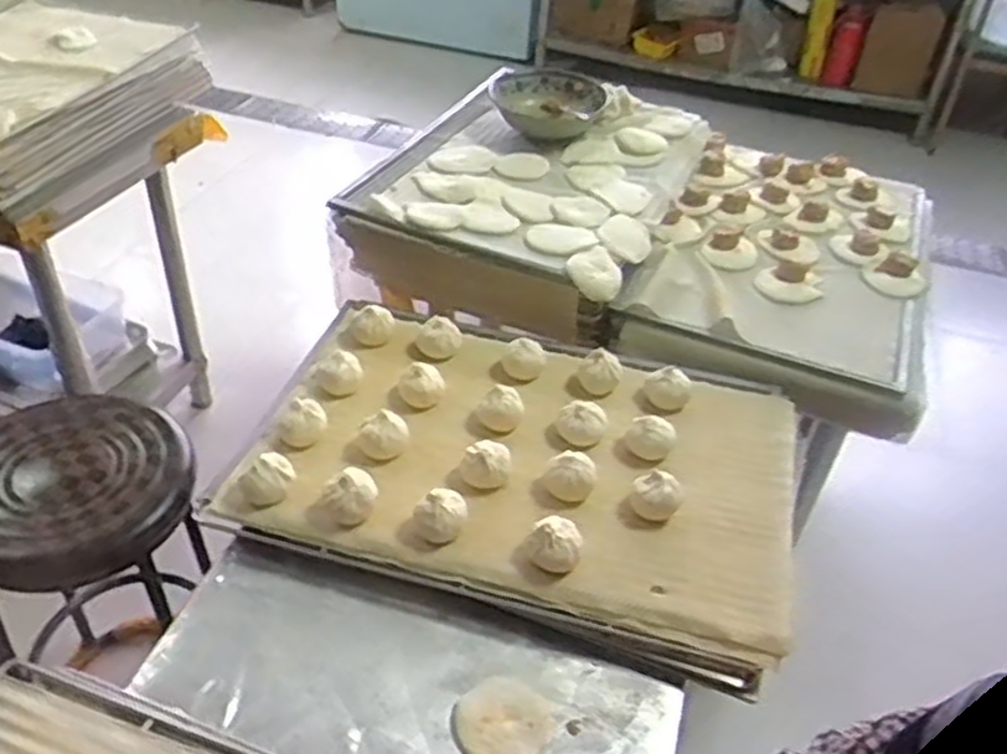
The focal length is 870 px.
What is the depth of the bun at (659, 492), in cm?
93.3
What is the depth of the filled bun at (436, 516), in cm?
88.7
